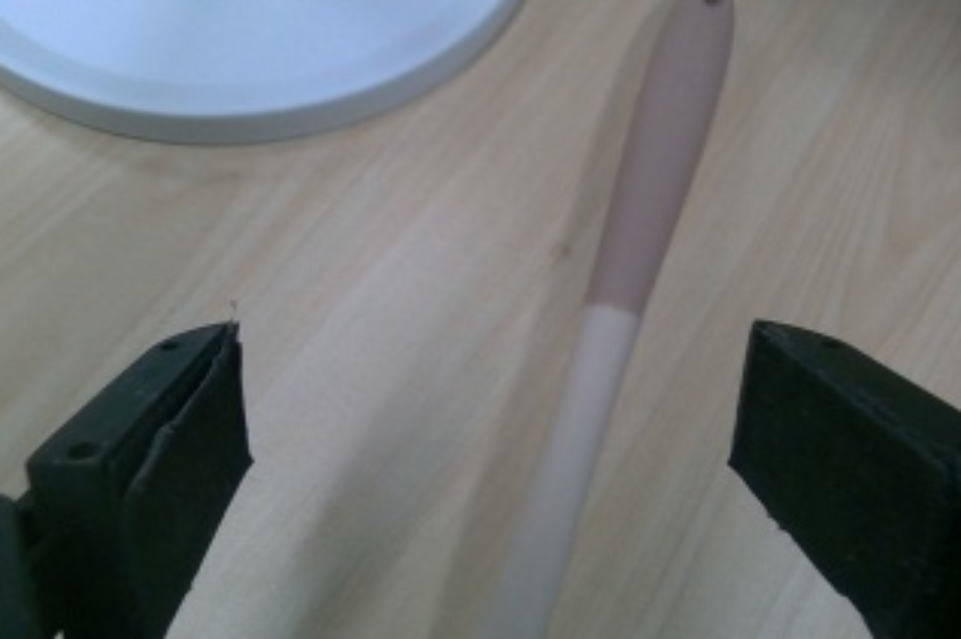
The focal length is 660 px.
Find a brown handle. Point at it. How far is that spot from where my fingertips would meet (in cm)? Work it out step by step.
Where the fingertips would meet: pixel (483, 361), depth: about 11.4 cm
Brown handle: pixel (692, 46), depth: about 21.6 cm
Forward = object depth - fingertip depth = 21.6 - 11.4 = 10.2 cm
Right of the fingertips: about 7.8 cm
Down from the fingertips: about -9.7 cm
Straight-line distance = sqrt(forward^2 + right^2 + down^2) = sqrt(10.2^2 + 7.8^2 + (-9.7)^2) = 16.1 cm
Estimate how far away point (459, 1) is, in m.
0.203
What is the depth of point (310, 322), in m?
0.175
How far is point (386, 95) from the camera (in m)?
0.195
